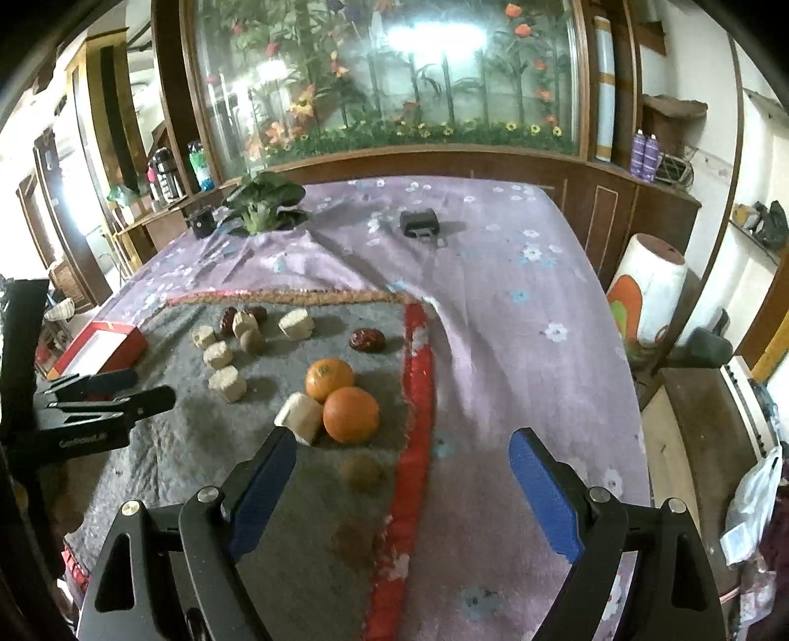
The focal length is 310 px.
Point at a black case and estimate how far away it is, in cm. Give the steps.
Pixel: (419, 222)
Endpoints: (399, 223), (439, 223)
Apparent size = 439 - 399 = 40 px
Physical size ≈ 5.2 cm
Distance from the camera = focal length · physical size / apparent size = 310 · 5.2 / 40 = 40.3 cm
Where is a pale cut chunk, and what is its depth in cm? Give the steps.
Pixel: (300, 417)
Endpoints: (283, 405), (320, 430)
Apparent size = √((320 - 283)² + (430 - 405)²) = 45 px
Physical size ≈ 2.8 cm
Distance from the camera = focal length · physical size / apparent size = 310 · 2.8 / 45 = 19.3 cm
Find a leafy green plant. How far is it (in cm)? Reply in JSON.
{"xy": [264, 200], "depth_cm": 41.2}
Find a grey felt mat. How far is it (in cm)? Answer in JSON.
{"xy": [306, 493], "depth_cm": 16.3}
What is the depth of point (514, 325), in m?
0.25
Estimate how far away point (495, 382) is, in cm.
20.9
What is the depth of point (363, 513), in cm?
15.3
